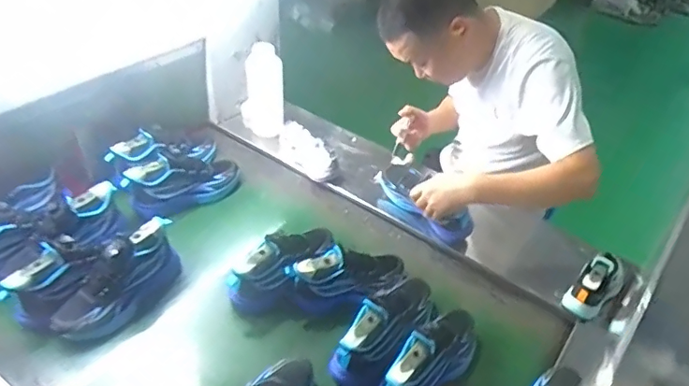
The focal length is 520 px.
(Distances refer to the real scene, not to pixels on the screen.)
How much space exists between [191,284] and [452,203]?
58.2 centimetres

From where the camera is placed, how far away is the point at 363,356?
92.7 centimetres

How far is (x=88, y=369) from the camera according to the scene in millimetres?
1064

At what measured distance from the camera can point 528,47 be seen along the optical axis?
1121mm

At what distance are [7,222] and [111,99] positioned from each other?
0.355 meters

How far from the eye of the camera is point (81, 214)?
3.790 ft

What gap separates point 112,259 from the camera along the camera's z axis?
103.0 cm

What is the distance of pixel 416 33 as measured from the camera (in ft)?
3.636

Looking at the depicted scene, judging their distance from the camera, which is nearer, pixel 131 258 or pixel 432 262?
pixel 131 258

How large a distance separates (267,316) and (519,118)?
2.283 ft

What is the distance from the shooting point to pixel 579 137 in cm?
106.9

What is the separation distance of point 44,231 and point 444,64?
3.093 feet

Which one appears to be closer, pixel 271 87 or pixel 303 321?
pixel 303 321

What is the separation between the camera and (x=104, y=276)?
40.76 inches

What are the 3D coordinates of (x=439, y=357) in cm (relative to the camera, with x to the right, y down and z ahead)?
(16.8, 29.2, 91.1)

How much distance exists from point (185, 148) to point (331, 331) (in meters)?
0.659

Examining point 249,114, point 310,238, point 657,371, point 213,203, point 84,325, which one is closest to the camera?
point 657,371

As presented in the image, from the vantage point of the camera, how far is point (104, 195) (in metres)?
1.176

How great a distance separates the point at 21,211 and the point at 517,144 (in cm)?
111.1

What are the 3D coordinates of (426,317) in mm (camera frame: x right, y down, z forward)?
(170, 257, 1067)

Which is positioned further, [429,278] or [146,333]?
[429,278]

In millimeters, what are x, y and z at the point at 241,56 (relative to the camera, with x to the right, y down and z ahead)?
(-283, -374, 1459)

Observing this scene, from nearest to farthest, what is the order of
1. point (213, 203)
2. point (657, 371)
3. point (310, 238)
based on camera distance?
1. point (657, 371)
2. point (310, 238)
3. point (213, 203)
